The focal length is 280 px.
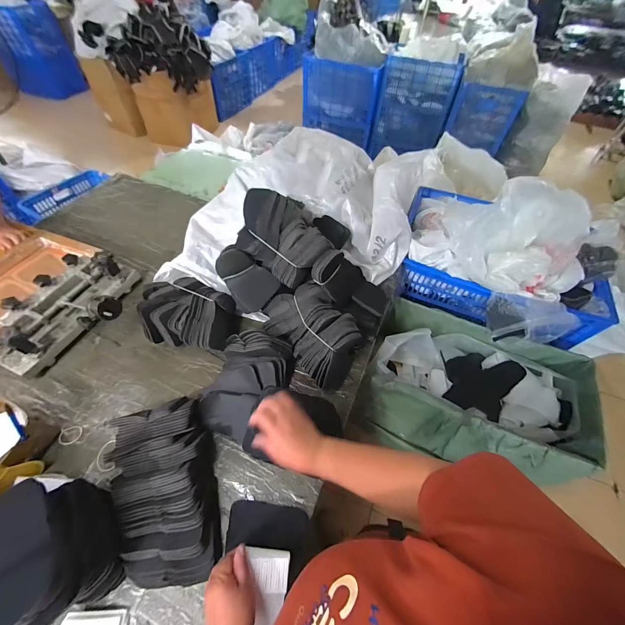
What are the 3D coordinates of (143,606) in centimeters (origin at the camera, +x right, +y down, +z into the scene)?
(-27.8, 48.5, 46.7)

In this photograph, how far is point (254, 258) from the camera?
26.87 inches

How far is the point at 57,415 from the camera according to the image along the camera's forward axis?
0.652 m

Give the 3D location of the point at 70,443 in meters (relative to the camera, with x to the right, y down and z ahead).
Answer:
(-0.523, 0.283, 0.612)

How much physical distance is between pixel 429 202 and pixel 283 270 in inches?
28.51

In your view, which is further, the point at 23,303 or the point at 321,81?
the point at 321,81

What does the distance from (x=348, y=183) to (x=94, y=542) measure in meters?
1.011

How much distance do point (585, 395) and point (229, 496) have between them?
1.042 m

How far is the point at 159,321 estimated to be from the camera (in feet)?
2.286

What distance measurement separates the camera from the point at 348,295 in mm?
763

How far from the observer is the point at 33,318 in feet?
2.239

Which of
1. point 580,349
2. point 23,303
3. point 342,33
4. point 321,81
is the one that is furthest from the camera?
point 321,81

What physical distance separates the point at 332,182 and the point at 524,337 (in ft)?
2.519

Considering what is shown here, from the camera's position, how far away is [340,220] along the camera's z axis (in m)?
0.848

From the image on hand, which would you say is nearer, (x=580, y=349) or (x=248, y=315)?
(x=248, y=315)

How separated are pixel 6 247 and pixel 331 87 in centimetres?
243.6

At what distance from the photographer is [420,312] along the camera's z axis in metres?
0.982

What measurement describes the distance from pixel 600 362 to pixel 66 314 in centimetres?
269.8

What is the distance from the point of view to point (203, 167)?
53.85 inches

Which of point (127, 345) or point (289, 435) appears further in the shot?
point (127, 345)

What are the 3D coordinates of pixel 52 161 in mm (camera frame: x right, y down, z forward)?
(-1877, -1090, 2046)

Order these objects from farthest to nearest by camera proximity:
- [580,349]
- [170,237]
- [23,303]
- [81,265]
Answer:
1. [580,349]
2. [170,237]
3. [81,265]
4. [23,303]

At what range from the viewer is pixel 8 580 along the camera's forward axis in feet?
1.108
